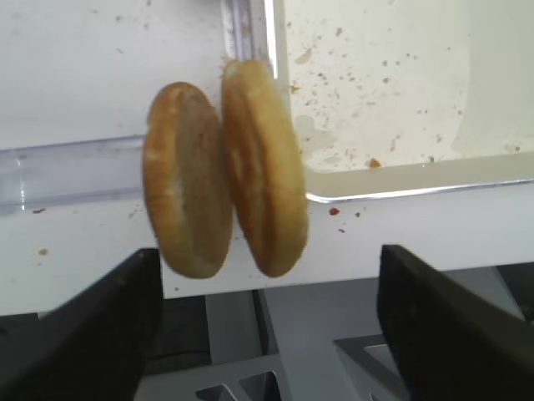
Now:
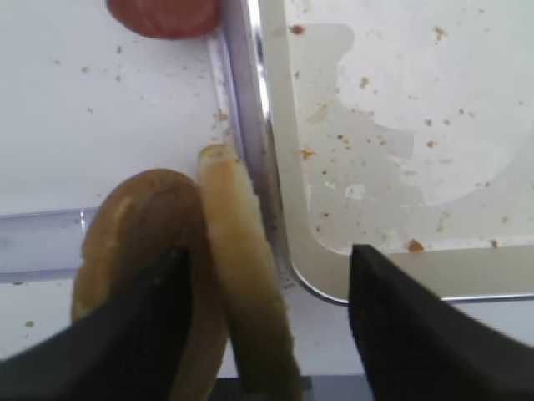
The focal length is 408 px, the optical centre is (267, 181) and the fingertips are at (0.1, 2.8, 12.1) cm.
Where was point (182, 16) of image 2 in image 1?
out of view
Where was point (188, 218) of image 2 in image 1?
[207, 127]
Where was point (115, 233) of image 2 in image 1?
[174, 105]
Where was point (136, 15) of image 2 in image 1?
out of view
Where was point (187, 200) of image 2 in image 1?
[205, 113]
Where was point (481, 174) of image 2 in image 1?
[421, 103]
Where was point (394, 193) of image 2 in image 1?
[359, 120]
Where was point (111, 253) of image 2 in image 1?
[174, 117]
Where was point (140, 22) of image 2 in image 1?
out of view
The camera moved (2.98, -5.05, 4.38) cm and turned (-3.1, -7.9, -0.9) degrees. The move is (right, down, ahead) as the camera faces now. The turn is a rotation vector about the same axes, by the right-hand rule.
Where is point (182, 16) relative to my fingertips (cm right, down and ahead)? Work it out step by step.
Match in image 1: out of view, so can't triangulate
Depth by eye ≈ 11.6 cm
Right of the camera = (x − centre x) × depth ÷ focal length = (182 − 267) × 11.6 ÷ 408 = -2.4 cm
Down from the camera = (y − centre y) × depth ÷ focal length = (16 − 181) × 11.6 ÷ 408 = -4.7 cm
Offset = (right, down, depth) − fingertips = (-2.4, -4.7, 11.6) − (0.1, 2.8, 12.1) = (-2.5, -7.5, -0.5) cm
Between the fingers? no
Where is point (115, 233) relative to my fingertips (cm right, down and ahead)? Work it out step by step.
Match in image 1: (174, 105)
Lens distortion: small
Without the rotation = (174, 105) rotated by (3.1, 7.9, 0.9) degrees = (232, 83)
Parallax in y = 83 − 233 = -150 px
Pixels from centre = 83 − 181 = -98 px
Depth = (focal length × move down − pixels from centre × move ahead) ÷ parallax = (408 × (-5.05) − (-98) × 4.38) ÷ (-150) = (-2060.4 − (-429.24)) ÷ (-150) = -1631.16 ÷ (-150) = 10.9 cm
Right of the camera = (x − centre x) × depth ÷ focal length = (115 − 267) × 10.9 ÷ 408 = -4.1 cm
Down from the camera = (y − centre y) × depth ÷ focal length = (233 − 181) × 10.9 ÷ 408 = 1.4 cm
Offset = (right, down, depth) − fingertips = (-4.1, 1.4, 10.9) − (0.1, 2.8, 12.1) = (-4.2, -1.4, -1.2) cm
Between the fingers? maybe
